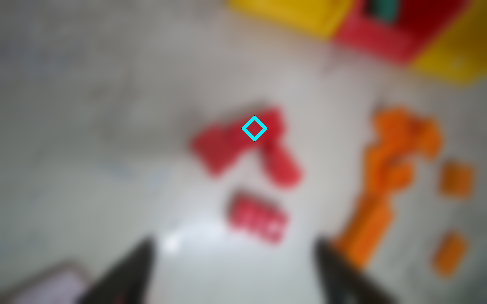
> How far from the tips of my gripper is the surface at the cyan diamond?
Approximately 4.7 inches.
